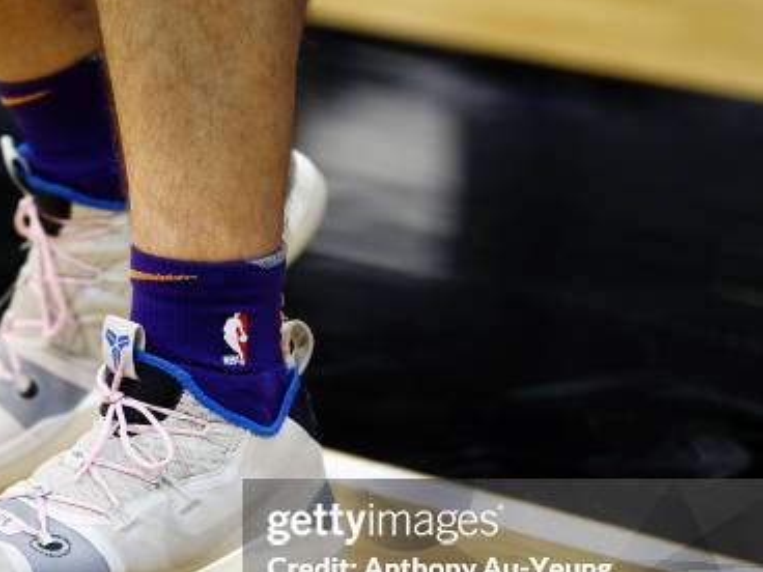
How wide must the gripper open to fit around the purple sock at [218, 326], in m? roughly 0.09 m
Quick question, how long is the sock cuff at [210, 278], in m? roughly 0.09 m
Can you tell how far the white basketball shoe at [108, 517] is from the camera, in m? roughly 1.95 m
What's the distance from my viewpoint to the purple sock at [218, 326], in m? roughly 1.95 m
